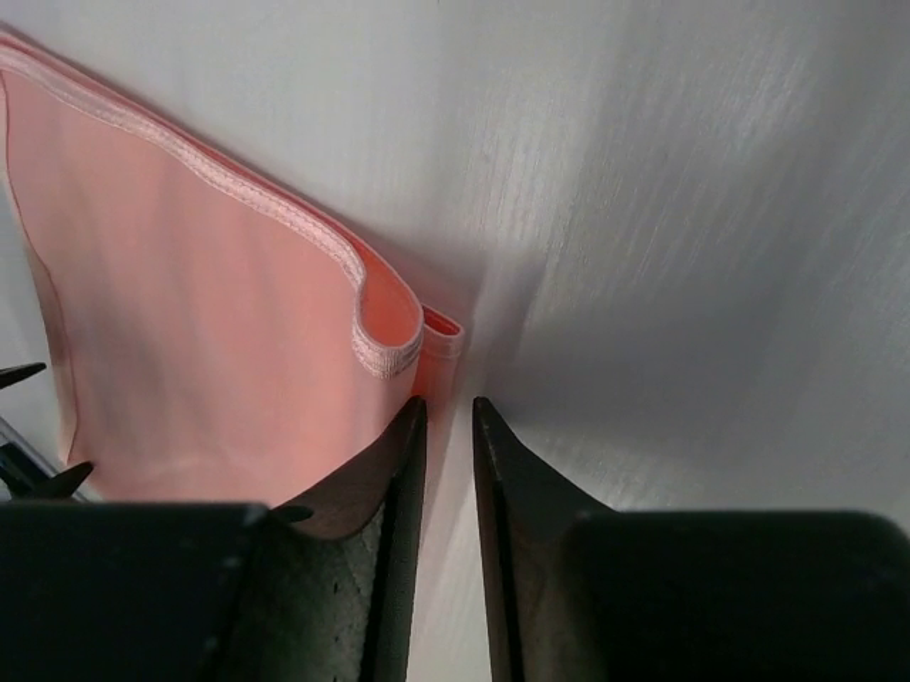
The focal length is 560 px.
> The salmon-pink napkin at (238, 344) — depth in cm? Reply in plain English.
19.4 cm or so.
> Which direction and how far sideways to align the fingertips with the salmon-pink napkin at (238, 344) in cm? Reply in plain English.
Something like 7.4 cm to the left.
